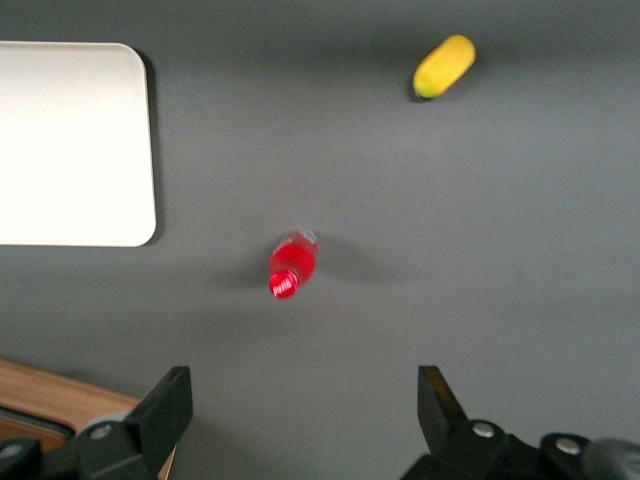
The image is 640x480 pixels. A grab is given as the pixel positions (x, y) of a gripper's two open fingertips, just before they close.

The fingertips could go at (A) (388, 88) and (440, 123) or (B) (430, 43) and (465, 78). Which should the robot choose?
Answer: B

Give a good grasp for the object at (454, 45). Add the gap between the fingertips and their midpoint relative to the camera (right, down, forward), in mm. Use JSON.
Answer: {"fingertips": [[422, 50], [456, 88]], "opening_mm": 65, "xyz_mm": [149, -220, 494]}

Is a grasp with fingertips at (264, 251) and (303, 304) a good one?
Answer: Yes

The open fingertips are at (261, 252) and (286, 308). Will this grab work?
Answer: Yes

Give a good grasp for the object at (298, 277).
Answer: [[255, 286], [316, 262]]

